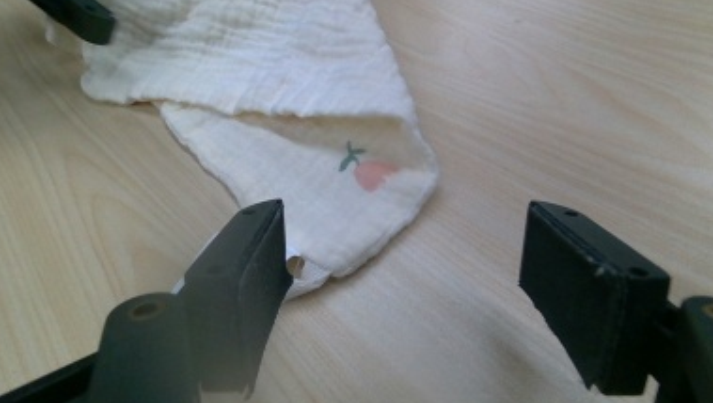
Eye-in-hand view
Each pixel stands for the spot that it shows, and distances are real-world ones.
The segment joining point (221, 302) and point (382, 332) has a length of 7.5 centimetres.
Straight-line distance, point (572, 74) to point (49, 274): 23.7 centimetres.
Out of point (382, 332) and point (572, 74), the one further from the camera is point (572, 74).
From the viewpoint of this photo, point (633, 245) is 13.2 centimetres away.
